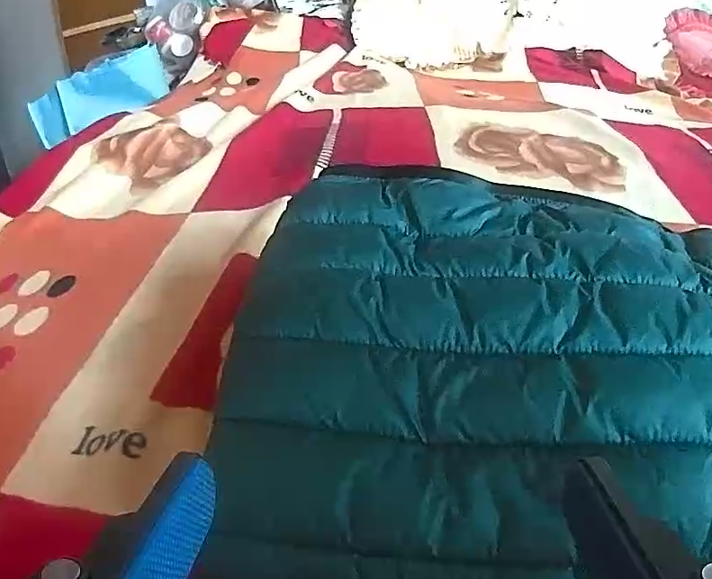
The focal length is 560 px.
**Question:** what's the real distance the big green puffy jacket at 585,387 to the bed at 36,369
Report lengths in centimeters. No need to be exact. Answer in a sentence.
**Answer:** In the real scene, the big green puffy jacket at 585,387 and the bed at 36,369 are separated by 37cm, point to point.

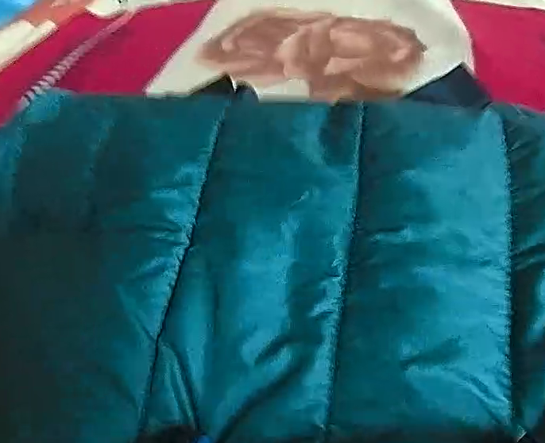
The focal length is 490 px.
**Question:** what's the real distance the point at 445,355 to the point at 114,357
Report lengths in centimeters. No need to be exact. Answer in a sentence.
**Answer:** In the real scene, the point at 445,355 and the point at 114,357 are separated by 9cm, point to point.

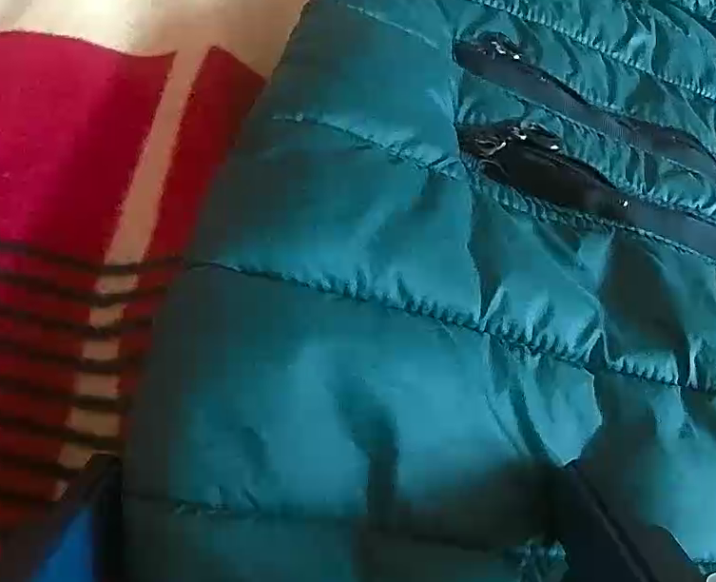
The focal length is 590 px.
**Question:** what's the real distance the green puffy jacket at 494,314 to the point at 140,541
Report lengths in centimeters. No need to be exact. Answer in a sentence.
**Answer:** In the real scene, the green puffy jacket at 494,314 and the point at 140,541 are separated by 8cm, point to point.

